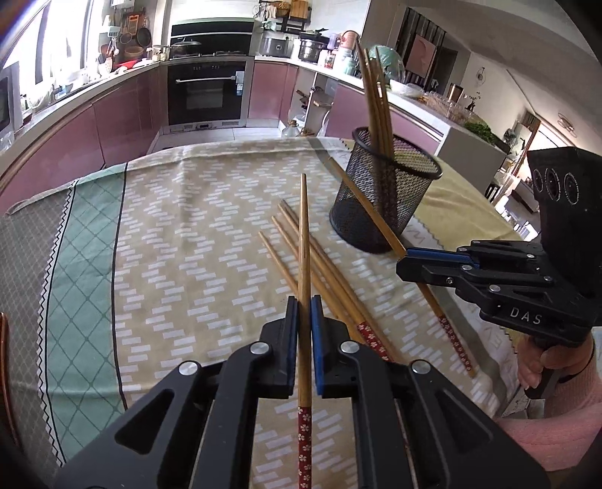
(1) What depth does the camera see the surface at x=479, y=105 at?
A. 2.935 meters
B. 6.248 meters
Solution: A
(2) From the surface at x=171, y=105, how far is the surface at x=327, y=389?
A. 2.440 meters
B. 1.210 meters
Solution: A
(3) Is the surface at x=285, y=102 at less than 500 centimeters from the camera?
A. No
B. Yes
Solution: B
